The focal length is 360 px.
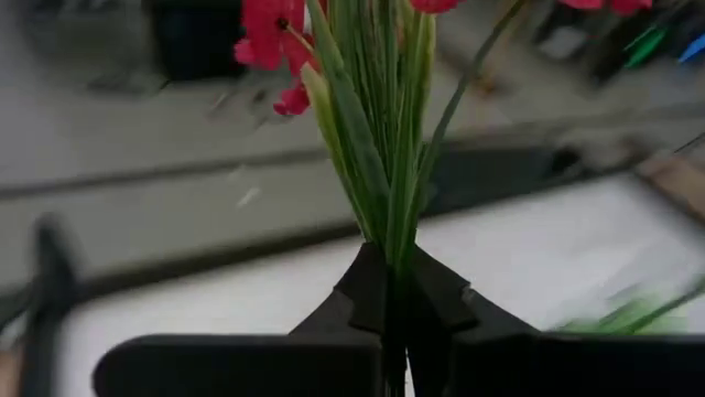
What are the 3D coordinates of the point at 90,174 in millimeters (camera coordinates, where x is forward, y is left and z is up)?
(1517, 1135, 117)

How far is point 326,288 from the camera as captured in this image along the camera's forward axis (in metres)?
0.37

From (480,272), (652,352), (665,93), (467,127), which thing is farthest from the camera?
(665,93)

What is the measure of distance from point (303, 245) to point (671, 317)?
1.485 feet

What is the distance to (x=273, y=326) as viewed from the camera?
33.1 centimetres

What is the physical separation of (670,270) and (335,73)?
604mm

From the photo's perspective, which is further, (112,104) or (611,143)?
(611,143)

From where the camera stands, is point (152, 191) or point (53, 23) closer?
point (152, 191)

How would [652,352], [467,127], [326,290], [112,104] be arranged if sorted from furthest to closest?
[467,127] → [112,104] → [326,290] → [652,352]

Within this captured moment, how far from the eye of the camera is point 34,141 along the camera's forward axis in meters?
1.59

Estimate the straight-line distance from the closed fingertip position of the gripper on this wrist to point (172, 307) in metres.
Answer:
0.29

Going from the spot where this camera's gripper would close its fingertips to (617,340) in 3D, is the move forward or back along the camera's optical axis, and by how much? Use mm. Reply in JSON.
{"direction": "back", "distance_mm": 74}

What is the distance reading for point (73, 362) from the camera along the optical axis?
27.8cm

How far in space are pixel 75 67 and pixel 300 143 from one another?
4.582 feet

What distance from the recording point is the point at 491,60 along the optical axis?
3.29 metres

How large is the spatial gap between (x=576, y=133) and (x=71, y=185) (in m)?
3.03

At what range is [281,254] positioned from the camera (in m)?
0.39

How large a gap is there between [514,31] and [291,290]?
4.52 m

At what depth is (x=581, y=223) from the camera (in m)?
0.53

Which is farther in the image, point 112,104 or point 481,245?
point 112,104

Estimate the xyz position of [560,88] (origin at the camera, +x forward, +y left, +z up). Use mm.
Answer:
(3121, -1804, 997)

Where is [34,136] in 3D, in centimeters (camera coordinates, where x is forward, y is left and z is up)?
(160.8, 145.9, 29.9)

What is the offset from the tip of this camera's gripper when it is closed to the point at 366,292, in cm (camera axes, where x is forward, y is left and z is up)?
(-3.7, 0.8, 0.1)

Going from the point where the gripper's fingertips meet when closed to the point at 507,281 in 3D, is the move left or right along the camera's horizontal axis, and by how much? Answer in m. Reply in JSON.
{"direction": "right", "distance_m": 0.170}

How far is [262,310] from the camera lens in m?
0.34

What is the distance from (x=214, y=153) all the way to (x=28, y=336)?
62.84 inches

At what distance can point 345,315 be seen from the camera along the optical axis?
63mm
